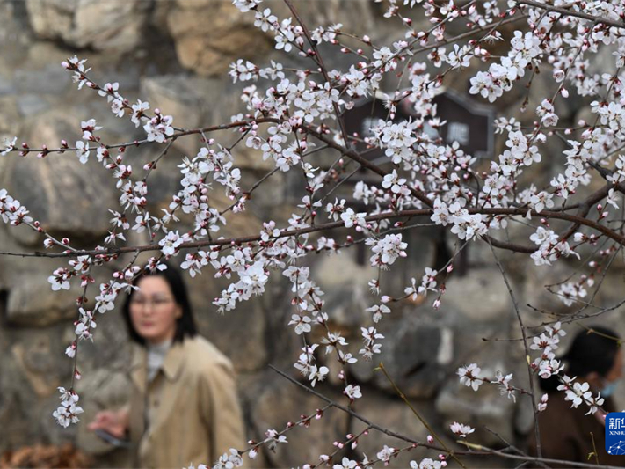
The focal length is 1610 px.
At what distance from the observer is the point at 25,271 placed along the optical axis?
829 cm

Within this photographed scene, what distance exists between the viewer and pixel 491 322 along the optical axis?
736 cm

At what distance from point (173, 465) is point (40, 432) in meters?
2.60

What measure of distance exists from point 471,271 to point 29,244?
2243 millimetres

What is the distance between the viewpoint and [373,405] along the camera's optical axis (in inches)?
292

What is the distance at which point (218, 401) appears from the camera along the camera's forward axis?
226 inches

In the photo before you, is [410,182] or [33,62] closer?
[410,182]

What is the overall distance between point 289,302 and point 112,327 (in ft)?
3.31

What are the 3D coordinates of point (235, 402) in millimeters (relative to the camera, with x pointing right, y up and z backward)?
(-276, -598, -5742)

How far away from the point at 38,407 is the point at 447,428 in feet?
7.49

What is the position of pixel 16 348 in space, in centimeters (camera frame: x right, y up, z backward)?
(-152, -58, -826)

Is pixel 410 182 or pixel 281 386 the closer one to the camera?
pixel 410 182

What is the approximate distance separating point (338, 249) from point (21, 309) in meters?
5.22

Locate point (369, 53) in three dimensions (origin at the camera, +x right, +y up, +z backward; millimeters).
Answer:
(275, 873, -7770)

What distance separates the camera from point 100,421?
6.16 meters

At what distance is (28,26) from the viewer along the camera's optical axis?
8834mm

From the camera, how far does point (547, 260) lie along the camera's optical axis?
9.49ft

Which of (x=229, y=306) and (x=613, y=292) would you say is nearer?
(x=229, y=306)

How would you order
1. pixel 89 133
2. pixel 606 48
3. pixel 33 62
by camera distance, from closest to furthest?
1. pixel 89 133
2. pixel 606 48
3. pixel 33 62

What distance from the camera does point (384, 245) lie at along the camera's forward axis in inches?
107

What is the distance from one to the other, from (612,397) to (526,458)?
177 inches

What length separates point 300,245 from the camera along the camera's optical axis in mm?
3012

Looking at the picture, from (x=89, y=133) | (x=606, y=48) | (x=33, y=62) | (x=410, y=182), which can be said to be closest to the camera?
(x=89, y=133)
